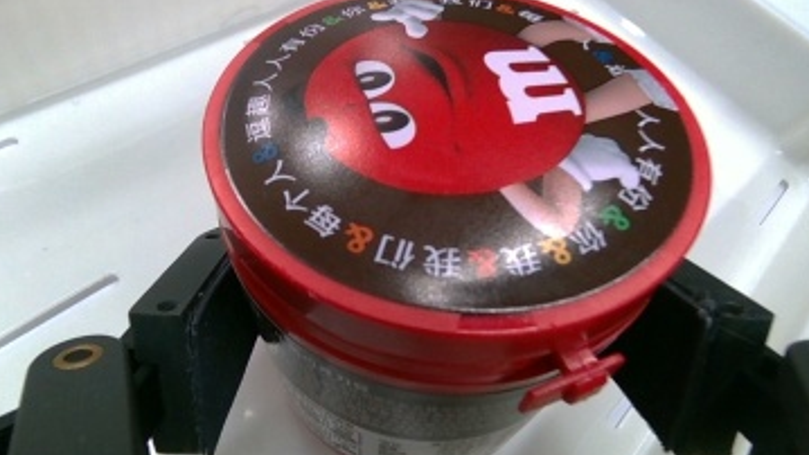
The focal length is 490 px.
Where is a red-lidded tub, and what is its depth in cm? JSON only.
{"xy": [458, 158], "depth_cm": 6.4}
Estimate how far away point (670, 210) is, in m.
0.061
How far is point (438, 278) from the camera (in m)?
0.055
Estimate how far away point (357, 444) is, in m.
0.083
